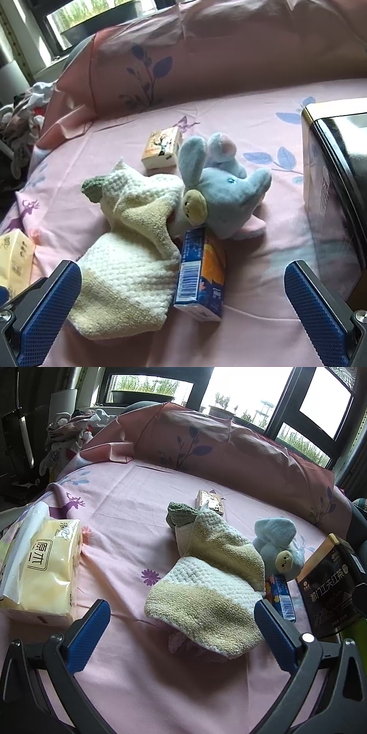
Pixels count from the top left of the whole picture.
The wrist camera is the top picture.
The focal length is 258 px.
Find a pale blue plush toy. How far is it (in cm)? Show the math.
Location: (223, 188)
Edge pixels: (178, 159), (254, 210)
Size in the image = √((254 - 178)² + (210 - 159)²) = 92 px
True size ≈ 8.6 cm
Distance = focal length × true size / size in the image = 258 × 8.6 / 92 = 24.1 cm
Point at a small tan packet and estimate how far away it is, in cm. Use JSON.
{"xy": [163, 150], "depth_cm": 37.9}
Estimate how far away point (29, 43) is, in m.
1.00
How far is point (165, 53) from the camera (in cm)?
51.9
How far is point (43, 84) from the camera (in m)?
0.63
